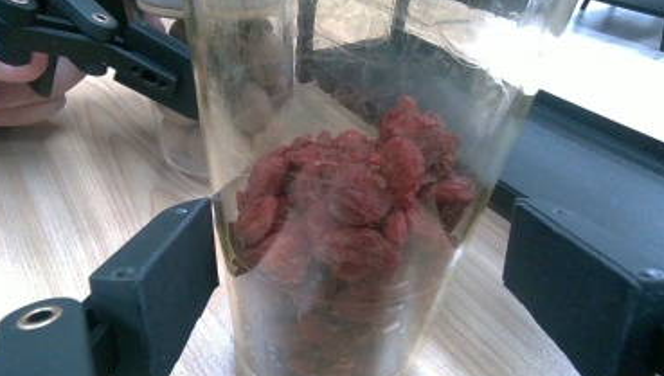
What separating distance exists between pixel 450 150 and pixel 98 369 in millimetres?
74

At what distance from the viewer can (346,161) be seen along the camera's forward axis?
81mm

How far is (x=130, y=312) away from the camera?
64 mm

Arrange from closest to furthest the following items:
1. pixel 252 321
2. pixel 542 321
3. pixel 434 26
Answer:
1. pixel 434 26
2. pixel 542 321
3. pixel 252 321

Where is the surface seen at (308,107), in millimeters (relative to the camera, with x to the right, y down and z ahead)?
(-5, -16, 77)

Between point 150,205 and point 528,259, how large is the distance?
183 mm

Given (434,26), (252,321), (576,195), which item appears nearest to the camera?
(434,26)

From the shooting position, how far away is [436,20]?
2.60 inches

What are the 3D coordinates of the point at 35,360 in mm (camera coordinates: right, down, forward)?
(-38, 22, 49)

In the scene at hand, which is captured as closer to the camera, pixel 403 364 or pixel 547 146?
pixel 403 364

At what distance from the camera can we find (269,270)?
0.329 feet

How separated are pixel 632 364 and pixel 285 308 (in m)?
0.075

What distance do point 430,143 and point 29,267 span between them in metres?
0.183

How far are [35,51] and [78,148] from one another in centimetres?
9.5

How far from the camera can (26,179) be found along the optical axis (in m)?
0.217

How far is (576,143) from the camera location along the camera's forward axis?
10.66 inches

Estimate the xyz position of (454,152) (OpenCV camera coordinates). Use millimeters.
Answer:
(25, -7, 81)

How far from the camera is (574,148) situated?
0.870 feet

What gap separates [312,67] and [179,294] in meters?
0.052

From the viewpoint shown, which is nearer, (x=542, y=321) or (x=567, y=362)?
(x=542, y=321)

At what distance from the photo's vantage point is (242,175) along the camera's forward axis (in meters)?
0.092

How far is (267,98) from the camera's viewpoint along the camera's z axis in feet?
0.260

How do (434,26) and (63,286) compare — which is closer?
(434,26)
